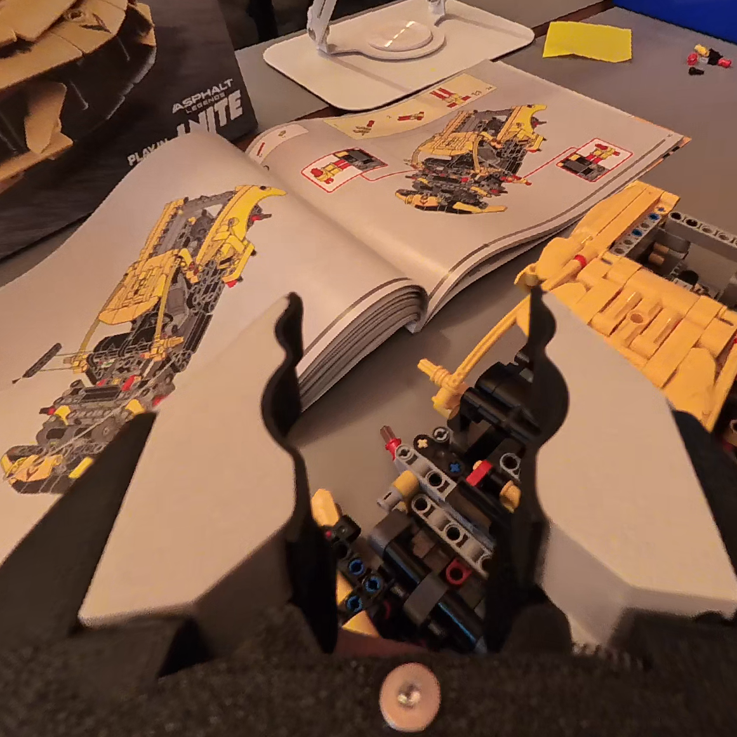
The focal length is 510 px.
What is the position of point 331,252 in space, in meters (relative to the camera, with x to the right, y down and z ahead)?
(-0.016, -0.057, 0.247)

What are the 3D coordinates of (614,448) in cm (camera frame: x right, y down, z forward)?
(4.0, 1.3, 8.0)

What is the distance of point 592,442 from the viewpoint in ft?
0.267

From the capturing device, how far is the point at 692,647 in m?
0.056

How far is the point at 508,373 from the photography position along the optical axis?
19.0cm

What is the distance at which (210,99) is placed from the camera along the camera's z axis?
1.190ft

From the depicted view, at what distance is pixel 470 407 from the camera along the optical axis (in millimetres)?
186

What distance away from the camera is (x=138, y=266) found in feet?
0.947

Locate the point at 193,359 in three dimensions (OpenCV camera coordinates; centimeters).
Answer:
(-7.9, -0.6, 25.1)

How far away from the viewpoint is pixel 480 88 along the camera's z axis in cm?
40.8

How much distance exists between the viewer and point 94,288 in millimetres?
296

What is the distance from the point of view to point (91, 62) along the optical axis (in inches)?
12.03

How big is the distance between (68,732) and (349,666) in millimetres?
28
